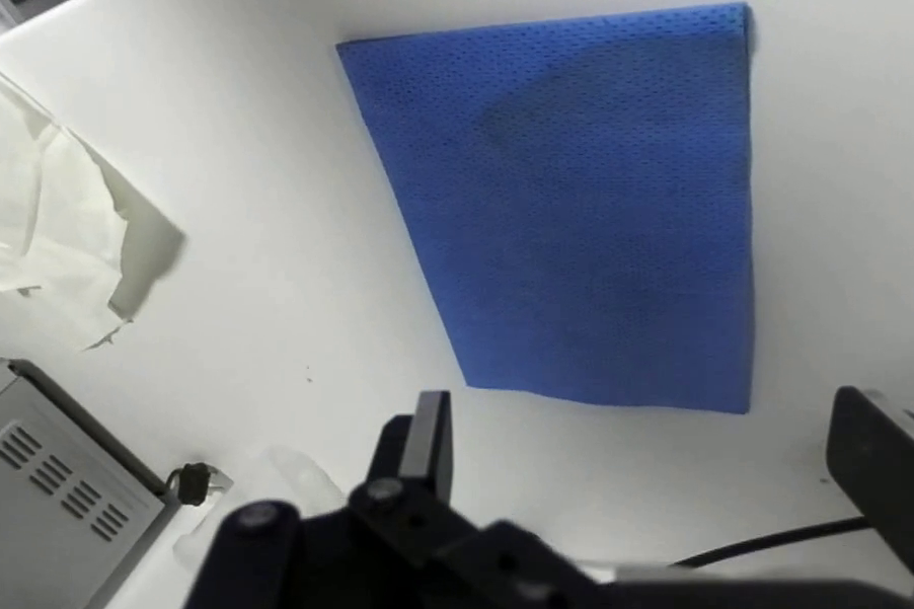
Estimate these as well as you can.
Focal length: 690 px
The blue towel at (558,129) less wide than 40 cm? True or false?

True.

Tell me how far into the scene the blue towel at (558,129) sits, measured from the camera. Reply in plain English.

In camera coordinates, the blue towel at (558,129) has a depth of 33.2 cm.

